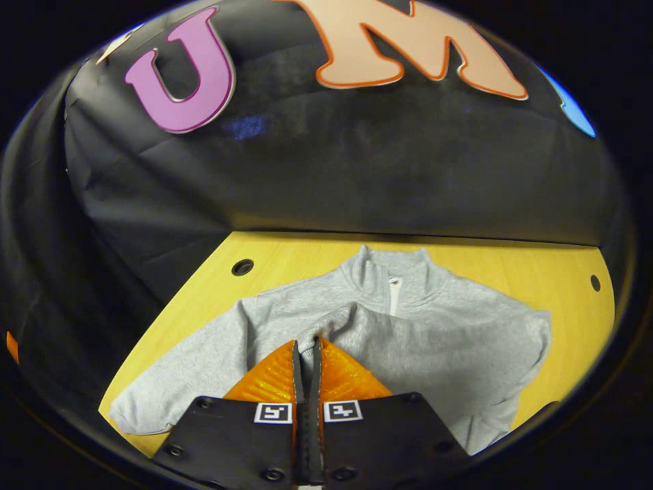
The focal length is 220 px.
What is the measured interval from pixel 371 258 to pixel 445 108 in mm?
328

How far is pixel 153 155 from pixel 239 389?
52.2 cm

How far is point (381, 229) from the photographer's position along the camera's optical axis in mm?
435

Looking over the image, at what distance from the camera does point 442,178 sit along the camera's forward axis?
0.316m

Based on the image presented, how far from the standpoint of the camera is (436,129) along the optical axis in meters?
0.254

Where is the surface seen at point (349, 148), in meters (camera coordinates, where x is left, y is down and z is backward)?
(-0.039, -0.170, -0.310)

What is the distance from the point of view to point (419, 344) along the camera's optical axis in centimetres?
22.1

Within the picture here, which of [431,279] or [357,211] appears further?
[357,211]

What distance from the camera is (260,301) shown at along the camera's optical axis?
13.51 inches

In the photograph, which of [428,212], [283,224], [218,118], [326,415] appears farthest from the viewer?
[283,224]

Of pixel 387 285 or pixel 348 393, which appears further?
pixel 387 285

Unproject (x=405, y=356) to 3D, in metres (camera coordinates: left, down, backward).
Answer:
(-0.093, 0.142, -0.206)

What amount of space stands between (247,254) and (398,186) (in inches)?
14.89

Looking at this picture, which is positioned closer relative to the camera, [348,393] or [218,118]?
[348,393]

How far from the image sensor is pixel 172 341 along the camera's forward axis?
1.003 feet

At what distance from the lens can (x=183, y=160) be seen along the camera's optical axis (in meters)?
0.346

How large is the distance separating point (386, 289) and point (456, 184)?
23.7 cm

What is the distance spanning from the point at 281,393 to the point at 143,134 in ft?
1.787

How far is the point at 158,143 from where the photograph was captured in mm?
307

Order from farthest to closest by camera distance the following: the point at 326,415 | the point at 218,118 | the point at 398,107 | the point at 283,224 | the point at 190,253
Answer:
the point at 190,253 > the point at 283,224 > the point at 218,118 > the point at 398,107 > the point at 326,415

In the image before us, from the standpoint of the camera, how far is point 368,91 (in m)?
0.229

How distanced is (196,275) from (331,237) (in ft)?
1.153

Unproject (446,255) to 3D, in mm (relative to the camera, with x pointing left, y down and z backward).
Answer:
(-238, 22, -384)
